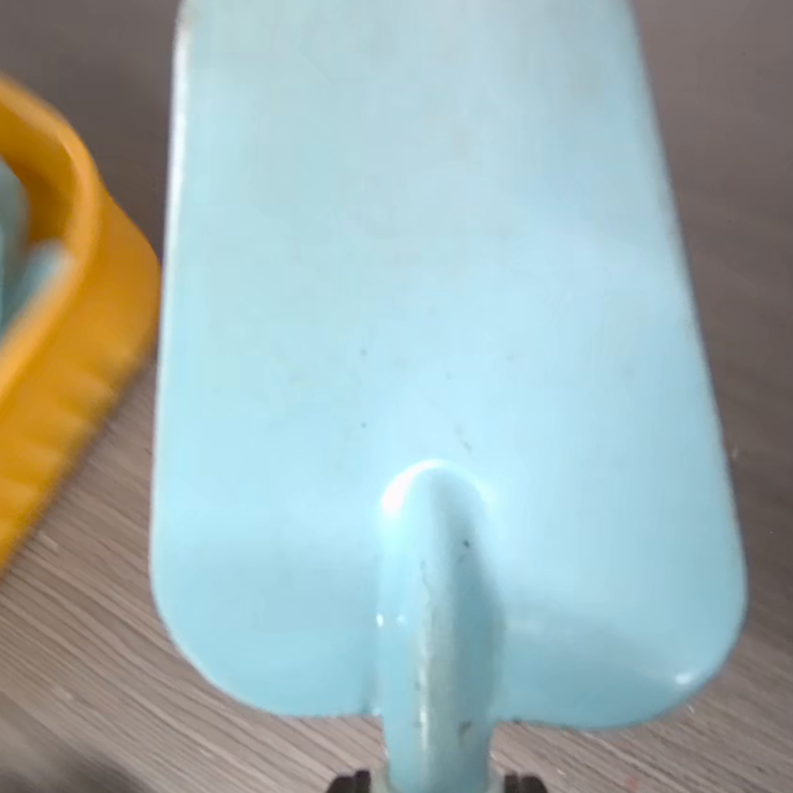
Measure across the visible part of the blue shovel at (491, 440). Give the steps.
Physical size ≈ 7.3 cm
Endpoints: (155, 440), (722, 440)
Apparent size = 722 − 155 = 567 px
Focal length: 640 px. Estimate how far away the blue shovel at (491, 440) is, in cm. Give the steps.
Distance = focal length × physical size / apparent size = 640 × 7.3 / 567 = 8.2 cm
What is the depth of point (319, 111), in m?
0.082
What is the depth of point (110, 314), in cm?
23.5
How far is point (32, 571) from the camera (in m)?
0.262
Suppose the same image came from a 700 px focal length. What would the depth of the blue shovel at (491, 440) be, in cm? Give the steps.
Distance = focal length × physical size / apparent size = 700 × 7.3 / 567 = 9.0 cm
